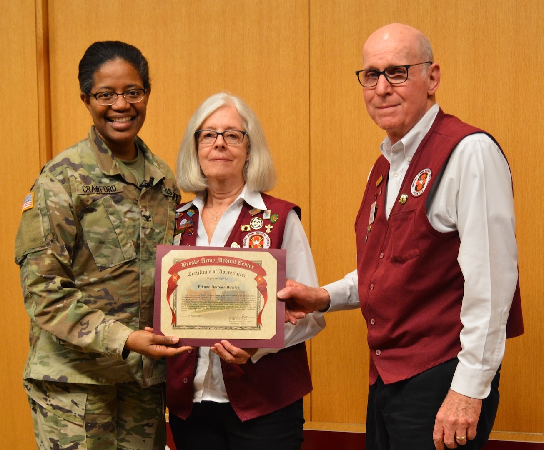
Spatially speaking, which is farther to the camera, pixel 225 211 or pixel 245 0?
pixel 245 0

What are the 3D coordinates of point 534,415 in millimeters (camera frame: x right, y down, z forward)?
(1363, 987, 2867)

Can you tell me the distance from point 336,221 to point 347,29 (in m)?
1.04

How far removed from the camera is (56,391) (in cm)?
174

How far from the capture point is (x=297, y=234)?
1932 millimetres

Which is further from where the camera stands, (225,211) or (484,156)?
(225,211)

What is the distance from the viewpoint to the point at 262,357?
187cm

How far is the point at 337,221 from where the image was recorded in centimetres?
308

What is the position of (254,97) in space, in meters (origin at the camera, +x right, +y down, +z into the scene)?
(-0.10, -0.72, 3.12)

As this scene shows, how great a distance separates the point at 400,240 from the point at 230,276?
0.52 metres

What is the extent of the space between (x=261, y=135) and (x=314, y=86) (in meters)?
1.10

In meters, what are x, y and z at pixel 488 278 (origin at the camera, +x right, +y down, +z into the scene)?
(0.55, 0.13, 1.40)

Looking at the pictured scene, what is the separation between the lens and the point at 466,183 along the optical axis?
1.43 m

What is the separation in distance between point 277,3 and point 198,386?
2158 mm

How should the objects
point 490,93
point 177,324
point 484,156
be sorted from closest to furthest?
point 484,156 → point 177,324 → point 490,93

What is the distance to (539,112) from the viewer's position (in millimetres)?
2791

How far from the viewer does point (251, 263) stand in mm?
1692

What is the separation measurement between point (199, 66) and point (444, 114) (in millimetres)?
1876

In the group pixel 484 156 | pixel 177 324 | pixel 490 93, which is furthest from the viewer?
pixel 490 93

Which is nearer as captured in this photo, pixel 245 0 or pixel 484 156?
pixel 484 156

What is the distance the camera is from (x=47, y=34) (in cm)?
330

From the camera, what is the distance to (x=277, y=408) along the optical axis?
184 centimetres

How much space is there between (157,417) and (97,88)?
1125 mm
